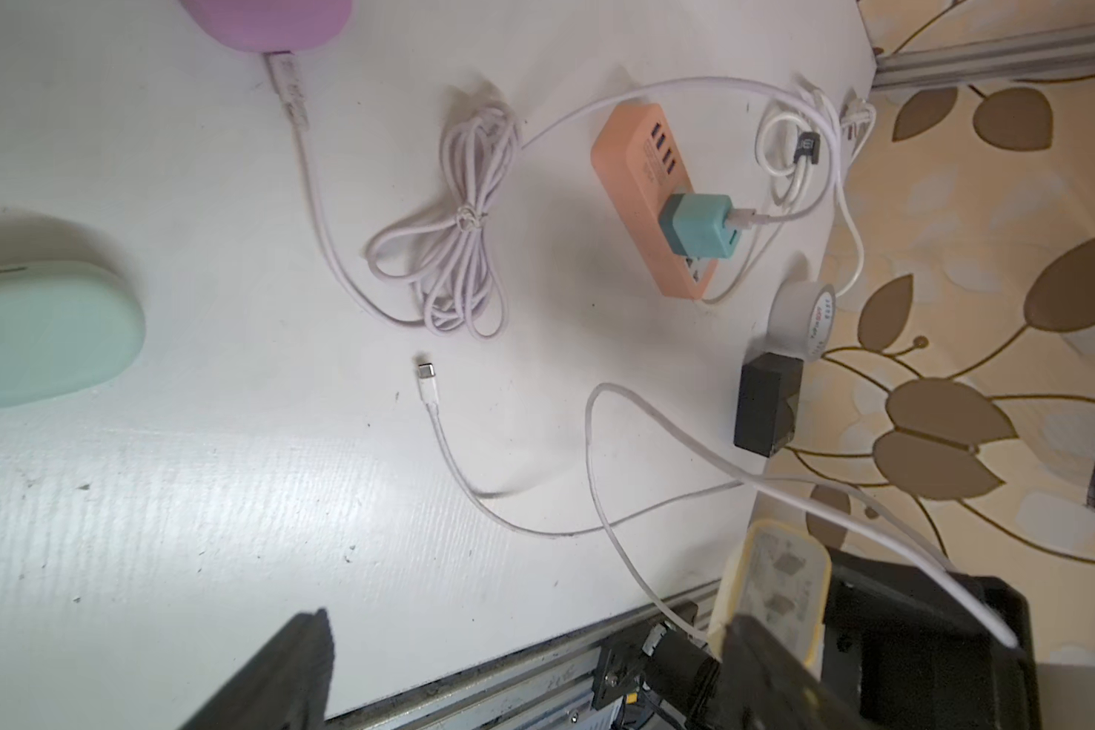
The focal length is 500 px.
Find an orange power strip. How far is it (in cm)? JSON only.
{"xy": [655, 200], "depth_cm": 35.2}
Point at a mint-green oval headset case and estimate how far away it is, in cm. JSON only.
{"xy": [17, 335], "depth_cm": 15.1}
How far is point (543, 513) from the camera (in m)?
0.388
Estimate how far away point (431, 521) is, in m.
0.312
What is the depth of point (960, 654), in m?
0.189
